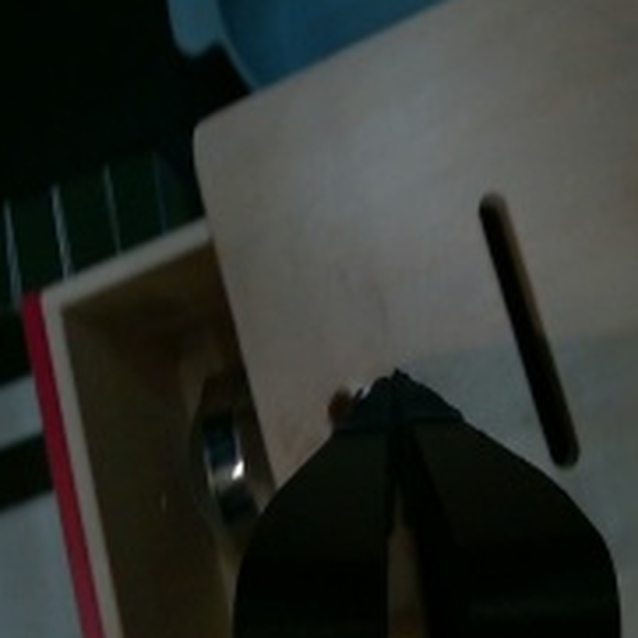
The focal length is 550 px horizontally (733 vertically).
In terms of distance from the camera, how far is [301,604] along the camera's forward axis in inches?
2.77

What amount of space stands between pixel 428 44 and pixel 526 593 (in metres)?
0.121

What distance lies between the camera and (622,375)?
0.140 meters

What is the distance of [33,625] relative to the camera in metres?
0.252

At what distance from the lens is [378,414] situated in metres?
0.119

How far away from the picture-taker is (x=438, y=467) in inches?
3.71

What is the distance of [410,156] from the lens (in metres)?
0.152

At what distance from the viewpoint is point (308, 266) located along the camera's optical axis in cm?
15.1

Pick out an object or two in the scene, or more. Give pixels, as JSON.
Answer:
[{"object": "pale wooden box", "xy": [583, 220]}, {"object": "metal cutter", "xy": [227, 452]}]

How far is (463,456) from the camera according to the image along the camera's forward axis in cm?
9.7

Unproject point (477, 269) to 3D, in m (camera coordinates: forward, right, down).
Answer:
(0.146, 0.043, -0.010)

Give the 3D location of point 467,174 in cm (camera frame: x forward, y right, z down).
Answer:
(15.0, 4.1, -3.0)

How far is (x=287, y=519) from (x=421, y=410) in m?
0.045
